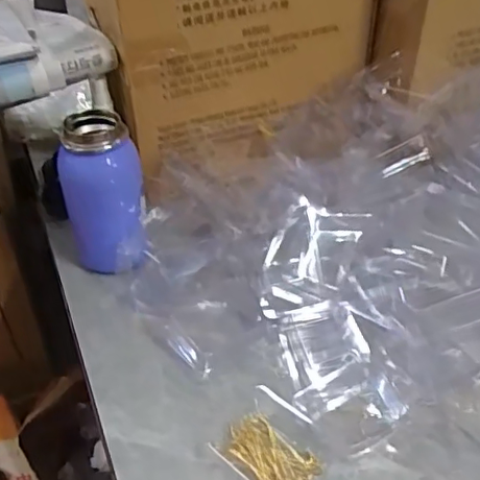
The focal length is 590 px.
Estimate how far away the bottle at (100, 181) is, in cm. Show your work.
Edge pixels: (89, 110), (118, 273)
Physical size ≈ 15.4 cm
Size in pixels = √((118 − 89)² + (273 − 110)²) = 166 px
Distance = focal length × physical size ÷ size in pixels = 590 × 15.4 ÷ 166 = 54.7 cm
